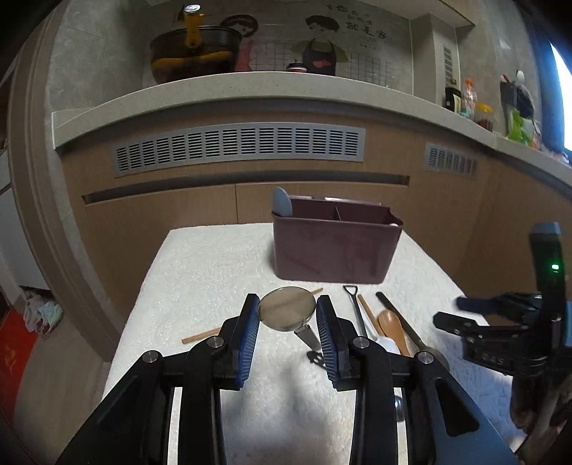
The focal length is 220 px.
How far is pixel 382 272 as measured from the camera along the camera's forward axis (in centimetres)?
31.4

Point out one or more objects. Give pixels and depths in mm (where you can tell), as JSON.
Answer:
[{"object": "maroon caddy", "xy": [336, 243], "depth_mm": 292}, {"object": "grey-blue utensil", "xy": [282, 202], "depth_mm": 270}, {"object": "white-covered table", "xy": [215, 272], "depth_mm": 342}, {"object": "round steel spoon", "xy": [287, 308]}]

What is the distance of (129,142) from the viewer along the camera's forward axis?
14.12 inches

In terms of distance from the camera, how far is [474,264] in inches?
24.85

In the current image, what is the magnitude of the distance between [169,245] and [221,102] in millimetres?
309

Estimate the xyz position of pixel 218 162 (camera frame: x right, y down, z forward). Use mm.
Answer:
(-144, -164, 425)

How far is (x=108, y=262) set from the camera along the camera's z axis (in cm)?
49.2

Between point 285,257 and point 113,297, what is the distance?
0.660 metres

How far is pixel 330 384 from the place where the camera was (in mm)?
190

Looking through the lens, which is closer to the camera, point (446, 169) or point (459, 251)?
point (446, 169)

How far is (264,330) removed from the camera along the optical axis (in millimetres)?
251

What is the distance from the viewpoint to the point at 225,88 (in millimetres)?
329

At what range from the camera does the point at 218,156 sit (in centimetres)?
41.8

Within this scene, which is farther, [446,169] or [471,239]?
[471,239]

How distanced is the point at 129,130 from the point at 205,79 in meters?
0.205

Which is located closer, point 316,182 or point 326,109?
point 326,109

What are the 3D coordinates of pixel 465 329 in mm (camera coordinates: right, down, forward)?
(159, 78, 135)

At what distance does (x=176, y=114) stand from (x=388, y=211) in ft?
1.468
